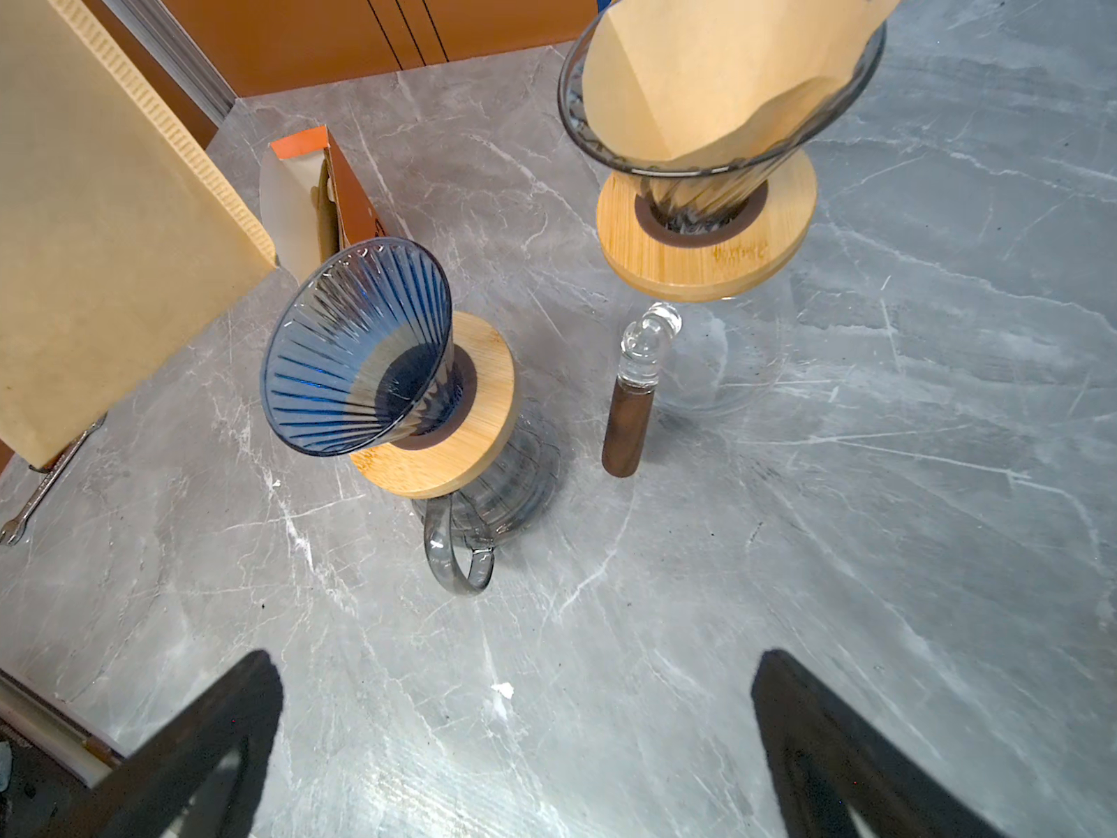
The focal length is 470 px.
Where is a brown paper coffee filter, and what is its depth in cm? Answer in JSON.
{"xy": [708, 77], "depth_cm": 20.5}
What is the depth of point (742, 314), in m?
0.328
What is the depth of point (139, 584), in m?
0.403
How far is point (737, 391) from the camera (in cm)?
30.8
